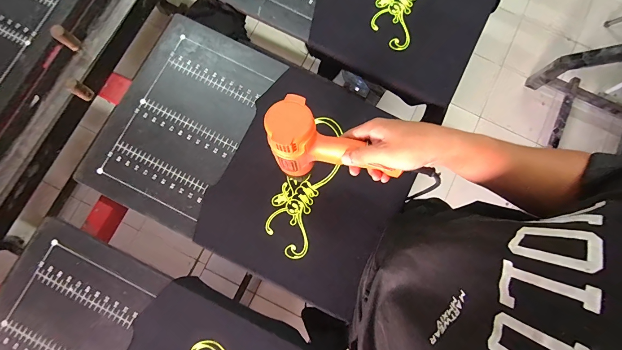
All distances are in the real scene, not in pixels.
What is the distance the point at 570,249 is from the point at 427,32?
581 mm

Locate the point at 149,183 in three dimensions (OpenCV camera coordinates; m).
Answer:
(-0.319, 0.017, 0.606)

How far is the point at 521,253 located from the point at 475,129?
5.221ft

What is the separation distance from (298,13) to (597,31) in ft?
6.674

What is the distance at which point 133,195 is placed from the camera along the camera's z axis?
23.73 inches

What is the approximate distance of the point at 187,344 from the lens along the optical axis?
56.0 centimetres

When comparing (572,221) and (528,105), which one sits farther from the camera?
(528,105)

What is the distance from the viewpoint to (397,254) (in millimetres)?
411

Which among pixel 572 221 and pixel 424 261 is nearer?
pixel 572 221

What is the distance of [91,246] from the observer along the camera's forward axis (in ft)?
1.908

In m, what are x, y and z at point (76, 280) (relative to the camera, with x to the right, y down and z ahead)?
(-0.440, 0.199, 0.577)

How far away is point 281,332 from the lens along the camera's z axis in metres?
0.590

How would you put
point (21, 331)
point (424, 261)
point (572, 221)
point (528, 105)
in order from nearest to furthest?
1. point (572, 221)
2. point (424, 261)
3. point (21, 331)
4. point (528, 105)

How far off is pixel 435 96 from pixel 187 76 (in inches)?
20.53

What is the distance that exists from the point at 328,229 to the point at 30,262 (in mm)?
561

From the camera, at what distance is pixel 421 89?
655 mm

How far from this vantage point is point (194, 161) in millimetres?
612

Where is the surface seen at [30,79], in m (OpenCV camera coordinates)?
(-0.602, -0.205, 0.661)

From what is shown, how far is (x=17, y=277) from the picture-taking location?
22.54 inches

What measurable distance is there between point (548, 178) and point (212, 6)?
701 millimetres

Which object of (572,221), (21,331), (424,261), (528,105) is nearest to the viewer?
(572,221)

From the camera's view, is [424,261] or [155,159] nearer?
[424,261]

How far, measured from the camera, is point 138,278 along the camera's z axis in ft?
1.917
